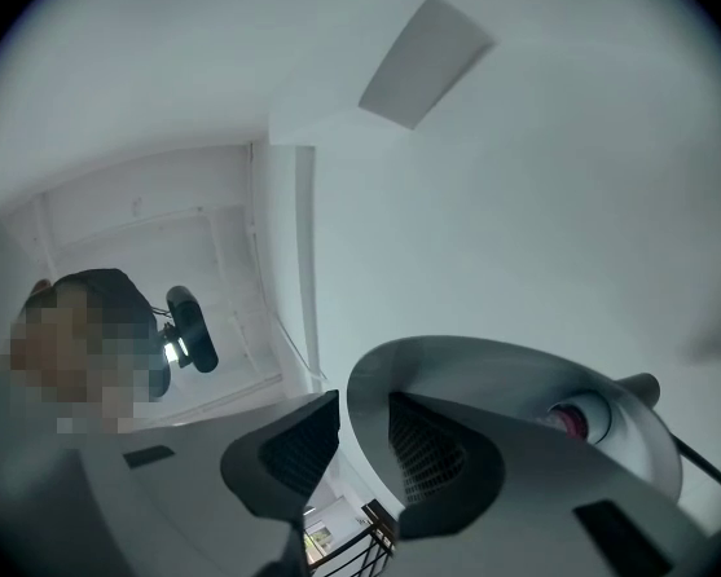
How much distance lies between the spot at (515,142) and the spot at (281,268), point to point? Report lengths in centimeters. 105.9 centimeters
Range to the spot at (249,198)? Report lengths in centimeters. 123.2 centimeters
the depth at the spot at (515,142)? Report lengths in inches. 7.3 inches
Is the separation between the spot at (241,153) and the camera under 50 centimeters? No
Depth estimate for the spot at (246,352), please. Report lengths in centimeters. 204.2 centimeters
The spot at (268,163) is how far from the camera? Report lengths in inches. 33.4 inches
